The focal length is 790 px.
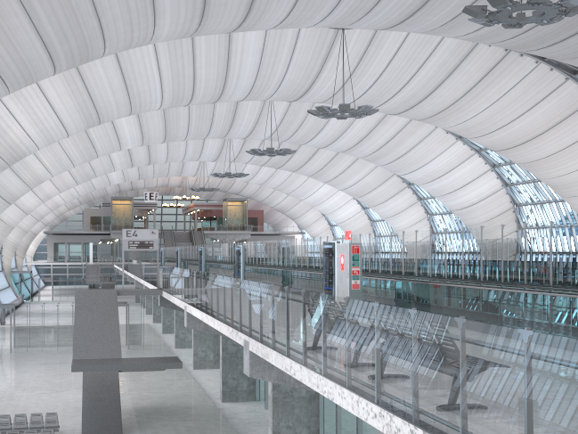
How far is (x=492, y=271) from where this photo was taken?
18.6m

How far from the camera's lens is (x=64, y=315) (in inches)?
2040

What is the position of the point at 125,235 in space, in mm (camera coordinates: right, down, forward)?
(-7083, 810, 33883)

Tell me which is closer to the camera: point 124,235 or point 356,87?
point 124,235

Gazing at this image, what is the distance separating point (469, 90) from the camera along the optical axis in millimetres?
51052

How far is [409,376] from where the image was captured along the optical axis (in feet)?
24.2

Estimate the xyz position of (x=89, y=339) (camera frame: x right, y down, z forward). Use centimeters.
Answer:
(-721, 441, 2815)

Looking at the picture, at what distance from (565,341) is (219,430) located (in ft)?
82.4

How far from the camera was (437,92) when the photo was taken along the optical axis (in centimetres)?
5146

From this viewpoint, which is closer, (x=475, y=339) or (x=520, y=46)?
(x=475, y=339)

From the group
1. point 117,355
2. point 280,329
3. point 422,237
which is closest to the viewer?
point 280,329

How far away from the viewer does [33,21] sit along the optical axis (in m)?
27.5

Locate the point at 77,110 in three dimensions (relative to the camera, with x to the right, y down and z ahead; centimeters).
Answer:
(-1246, -627, 4625)

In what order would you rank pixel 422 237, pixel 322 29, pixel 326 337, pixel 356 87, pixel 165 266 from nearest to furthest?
pixel 326 337 → pixel 422 237 → pixel 165 266 → pixel 322 29 → pixel 356 87

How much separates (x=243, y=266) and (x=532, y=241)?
19.3 metres

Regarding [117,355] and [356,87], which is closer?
[117,355]

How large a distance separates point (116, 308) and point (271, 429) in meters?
8.95

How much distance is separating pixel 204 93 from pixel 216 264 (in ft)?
35.4

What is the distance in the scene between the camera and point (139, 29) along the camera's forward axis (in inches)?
1232

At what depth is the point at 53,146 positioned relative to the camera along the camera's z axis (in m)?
62.2

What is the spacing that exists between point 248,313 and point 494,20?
16.4 meters

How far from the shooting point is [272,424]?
2504cm

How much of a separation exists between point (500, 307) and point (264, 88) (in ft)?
123
